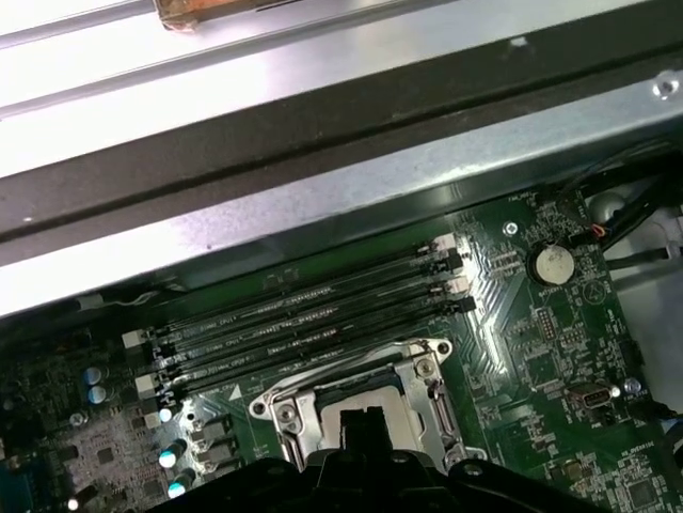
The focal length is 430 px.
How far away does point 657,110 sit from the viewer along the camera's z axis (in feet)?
0.21

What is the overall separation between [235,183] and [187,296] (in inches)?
6.21

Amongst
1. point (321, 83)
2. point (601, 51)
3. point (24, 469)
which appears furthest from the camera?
point (321, 83)

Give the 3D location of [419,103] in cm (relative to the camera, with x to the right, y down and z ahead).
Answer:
(1.2, -2.3, 6.1)

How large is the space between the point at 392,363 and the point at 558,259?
98mm

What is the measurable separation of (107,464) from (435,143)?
21.5 centimetres

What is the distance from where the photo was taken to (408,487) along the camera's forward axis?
0.334 ft

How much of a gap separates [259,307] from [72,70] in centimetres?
17.0

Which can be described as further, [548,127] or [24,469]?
[24,469]

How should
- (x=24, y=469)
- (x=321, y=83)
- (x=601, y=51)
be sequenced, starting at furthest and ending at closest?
(x=321, y=83)
(x=24, y=469)
(x=601, y=51)

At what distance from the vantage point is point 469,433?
0.680ft

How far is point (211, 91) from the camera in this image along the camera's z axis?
23.3 centimetres

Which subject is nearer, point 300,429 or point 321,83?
point 300,429

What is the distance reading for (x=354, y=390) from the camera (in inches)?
7.90

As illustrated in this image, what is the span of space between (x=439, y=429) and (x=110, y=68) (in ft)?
0.84

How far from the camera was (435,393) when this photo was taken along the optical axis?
20.2 cm

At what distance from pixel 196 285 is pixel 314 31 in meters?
0.16

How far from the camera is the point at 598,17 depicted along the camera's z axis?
0.208ft

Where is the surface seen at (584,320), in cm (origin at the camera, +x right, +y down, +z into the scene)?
(12.5, 3.0, 21.5)

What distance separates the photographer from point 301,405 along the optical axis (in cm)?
19.8

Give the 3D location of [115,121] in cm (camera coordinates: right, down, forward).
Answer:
(-12.2, -7.6, 22.9)

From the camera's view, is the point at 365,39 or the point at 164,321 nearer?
the point at 164,321

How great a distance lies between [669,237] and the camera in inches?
9.37
